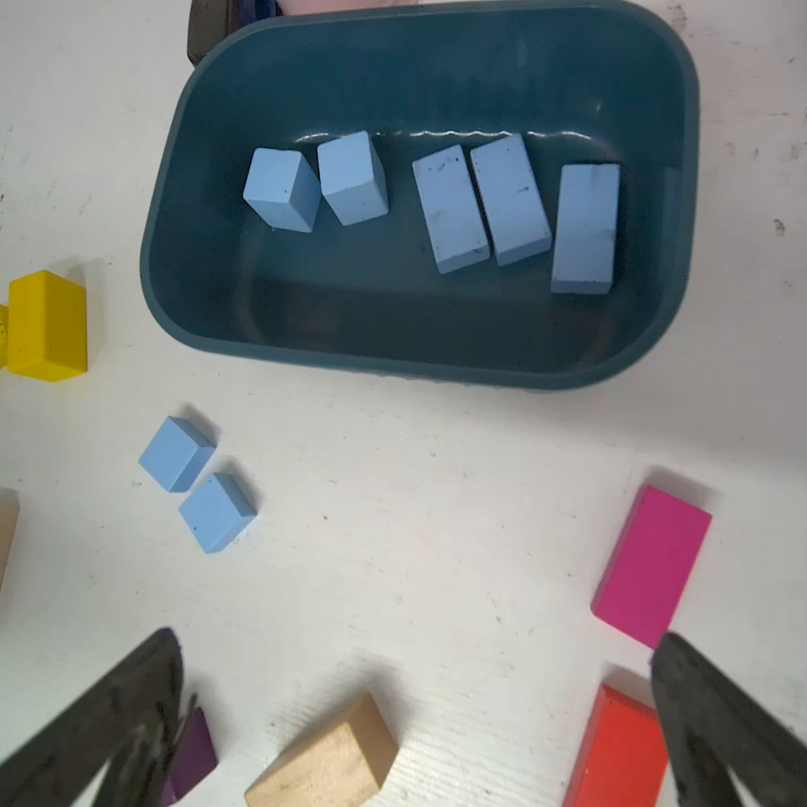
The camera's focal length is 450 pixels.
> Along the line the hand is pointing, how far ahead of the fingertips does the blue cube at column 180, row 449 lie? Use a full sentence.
The forward distance from the fingertips along the approach axis to the blue cube at column 180, row 449 is 15.3 cm.
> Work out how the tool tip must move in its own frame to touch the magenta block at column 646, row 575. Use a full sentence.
The gripper should go 9.9 cm to the right, 6.5 cm down and 8.4 cm forward.
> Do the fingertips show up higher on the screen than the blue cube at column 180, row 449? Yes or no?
No.
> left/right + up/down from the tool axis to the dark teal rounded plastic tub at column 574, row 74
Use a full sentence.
The end effector points straight at the dark teal rounded plastic tub at column 574, row 74 after shifting 7.5 cm to the right and 12.3 cm up.
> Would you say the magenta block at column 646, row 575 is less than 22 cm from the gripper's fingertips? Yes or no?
Yes.
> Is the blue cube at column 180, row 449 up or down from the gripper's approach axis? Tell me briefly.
You'd move down.
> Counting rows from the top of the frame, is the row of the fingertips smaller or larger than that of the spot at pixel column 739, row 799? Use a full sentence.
The row number is smaller for the fingertips.
